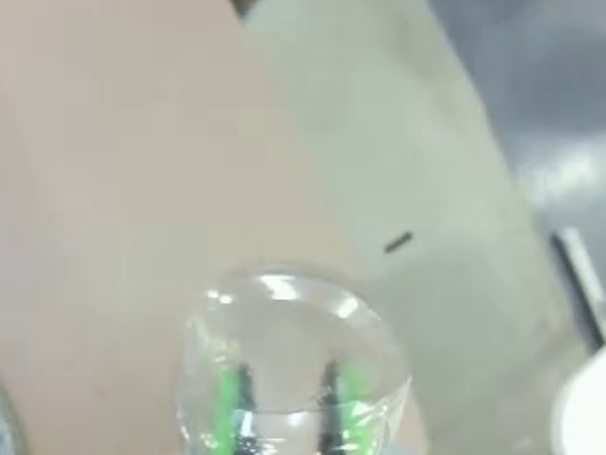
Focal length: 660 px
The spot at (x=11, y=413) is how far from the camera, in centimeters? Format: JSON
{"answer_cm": 31.9}
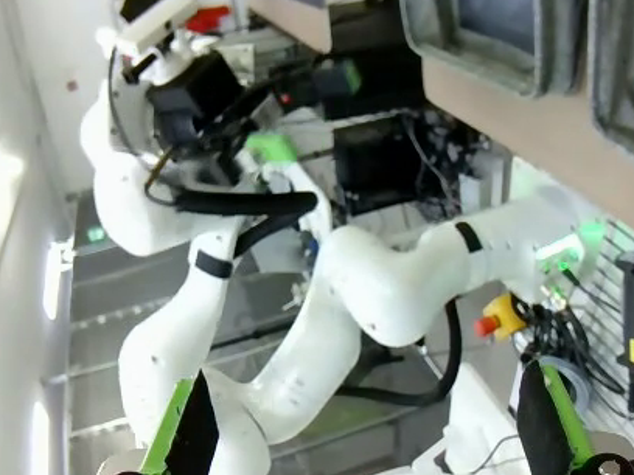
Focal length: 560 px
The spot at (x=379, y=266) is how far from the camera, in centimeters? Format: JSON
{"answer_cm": 77.7}
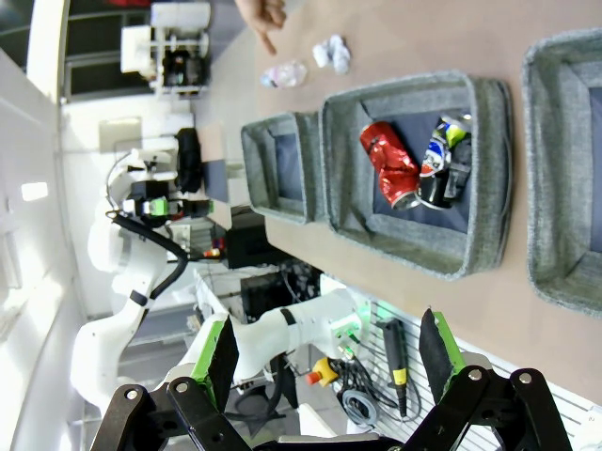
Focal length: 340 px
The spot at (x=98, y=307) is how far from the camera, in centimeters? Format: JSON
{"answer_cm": 549.1}
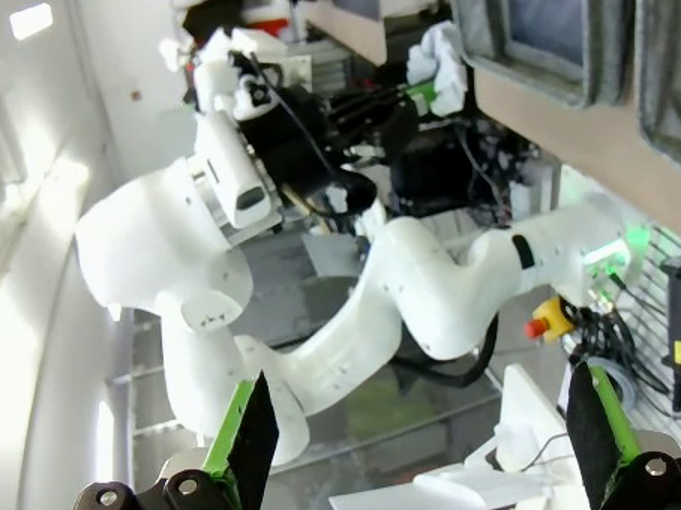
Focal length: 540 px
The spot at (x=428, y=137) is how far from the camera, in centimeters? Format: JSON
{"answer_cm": 284.5}
